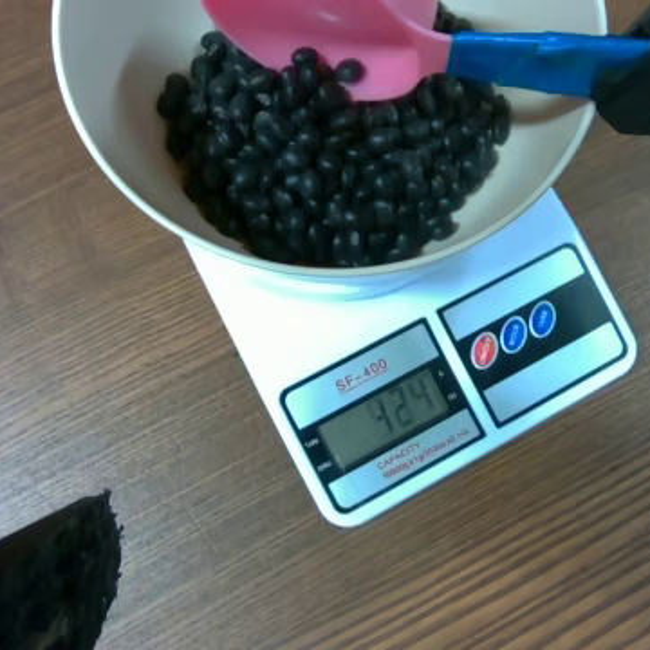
Query: Find the gripper displacement, left-right and up-down in the camera view, that aligns it with the pink scoop at [369, 29]. Tell me briefly.
Result: 1.0 centimeters to the left and 7.5 centimeters up should do it.
Query: I'm aiming for the white bowl at [123, 38]: left or right from here? Tell me briefly.
Result: I'd say left.
Query: in gripper frame, up/down to the white bowl at [123, 38]? Tell me briefly.
Result: Around 7.3 centimeters up, I think.
